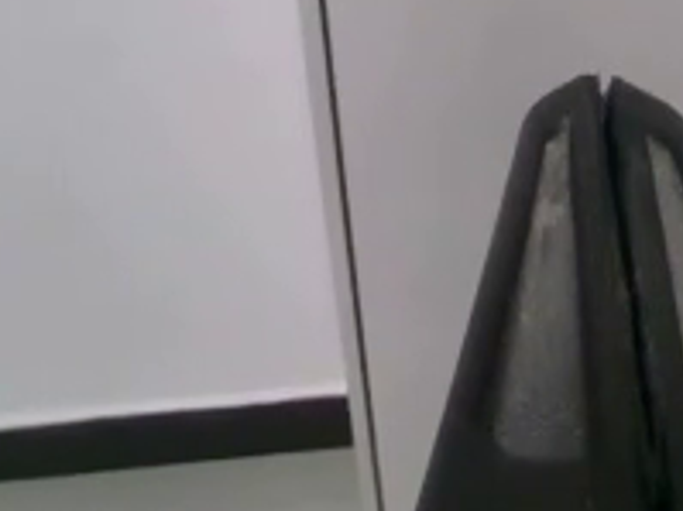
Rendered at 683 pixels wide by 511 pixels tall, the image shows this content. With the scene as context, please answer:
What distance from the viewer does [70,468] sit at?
3.553 feet

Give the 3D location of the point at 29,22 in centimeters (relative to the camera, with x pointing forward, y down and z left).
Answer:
(79.0, -15.9, 20.7)

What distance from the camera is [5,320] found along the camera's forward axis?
3.201 feet

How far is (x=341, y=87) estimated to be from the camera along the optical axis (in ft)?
1.644

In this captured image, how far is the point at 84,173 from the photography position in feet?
2.875

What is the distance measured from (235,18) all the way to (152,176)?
0.502 ft

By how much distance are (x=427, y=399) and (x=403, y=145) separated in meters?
0.180

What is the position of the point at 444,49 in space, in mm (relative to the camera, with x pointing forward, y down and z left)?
(490, -91, -46)

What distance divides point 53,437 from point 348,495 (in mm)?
265

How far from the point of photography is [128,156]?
0.867 m

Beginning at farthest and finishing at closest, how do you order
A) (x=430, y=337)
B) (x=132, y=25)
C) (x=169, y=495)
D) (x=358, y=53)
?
(x=169, y=495)
(x=132, y=25)
(x=430, y=337)
(x=358, y=53)

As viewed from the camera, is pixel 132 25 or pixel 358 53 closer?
pixel 358 53

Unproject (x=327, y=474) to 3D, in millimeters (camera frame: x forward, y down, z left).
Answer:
(1071, 200, 8)

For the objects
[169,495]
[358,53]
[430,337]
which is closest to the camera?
[358,53]

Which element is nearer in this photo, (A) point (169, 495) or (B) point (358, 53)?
(B) point (358, 53)

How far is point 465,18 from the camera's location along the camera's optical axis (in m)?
0.481

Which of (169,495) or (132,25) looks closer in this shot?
(132,25)

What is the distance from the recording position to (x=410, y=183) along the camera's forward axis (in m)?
0.540

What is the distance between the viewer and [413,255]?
0.571 m

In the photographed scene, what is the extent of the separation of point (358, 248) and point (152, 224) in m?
0.384

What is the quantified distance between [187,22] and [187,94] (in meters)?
0.061

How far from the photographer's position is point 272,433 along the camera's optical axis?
1071 mm

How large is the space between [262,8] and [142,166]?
0.165m
